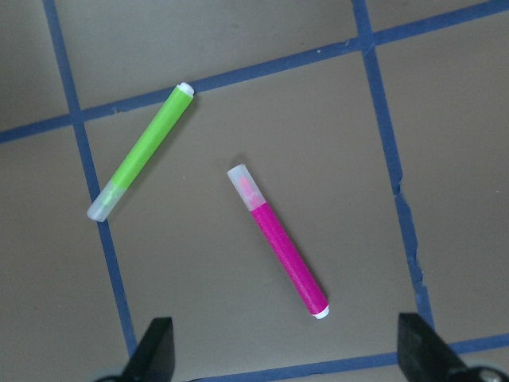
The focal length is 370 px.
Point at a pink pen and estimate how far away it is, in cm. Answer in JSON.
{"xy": [313, 298], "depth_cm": 28.0}
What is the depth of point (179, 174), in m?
0.30
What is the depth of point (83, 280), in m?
0.32
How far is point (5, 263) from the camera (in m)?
0.32
